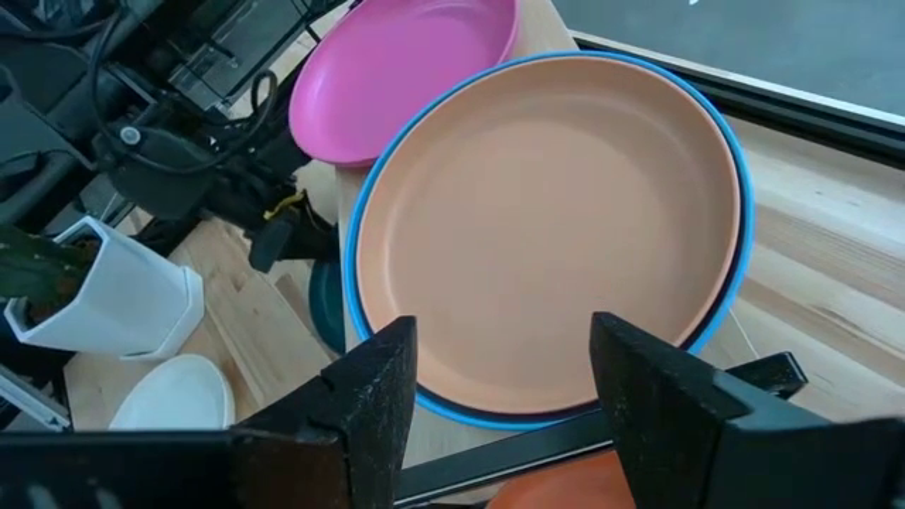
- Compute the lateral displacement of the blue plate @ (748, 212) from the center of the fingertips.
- The TCP must translate sideways to align with the blue plate @ (748, 212), by 0.102 m right.
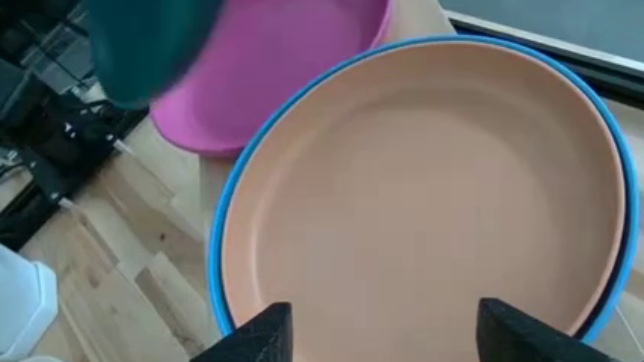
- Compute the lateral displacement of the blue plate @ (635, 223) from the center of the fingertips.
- The TCP must translate sideways to align with the blue plate @ (635, 223), by 0.098 m right.
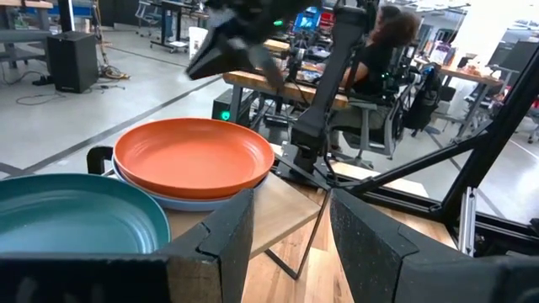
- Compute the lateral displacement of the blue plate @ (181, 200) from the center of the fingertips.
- The TCP must translate sideways to align with the blue plate @ (181, 200), by 0.102 m left.
